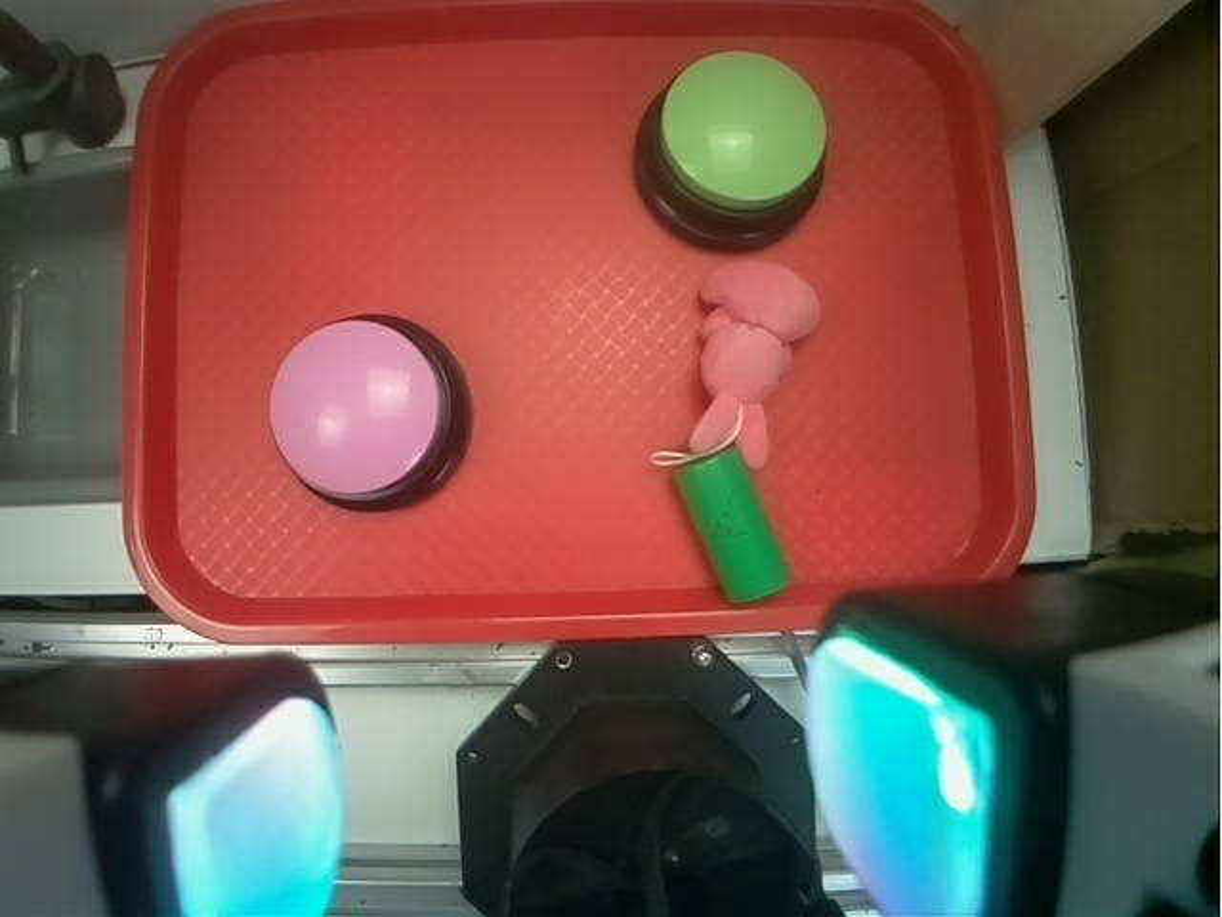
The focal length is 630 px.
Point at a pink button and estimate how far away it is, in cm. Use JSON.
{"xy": [365, 405], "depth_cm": 25.2}
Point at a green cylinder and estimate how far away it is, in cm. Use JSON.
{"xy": [736, 526], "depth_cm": 25.7}
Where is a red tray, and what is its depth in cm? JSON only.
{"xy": [384, 172], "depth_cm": 28.9}
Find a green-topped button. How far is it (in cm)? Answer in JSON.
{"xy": [743, 134], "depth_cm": 25.8}
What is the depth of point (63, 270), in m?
0.288
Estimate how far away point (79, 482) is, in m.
0.284
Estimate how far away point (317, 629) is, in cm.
26.9
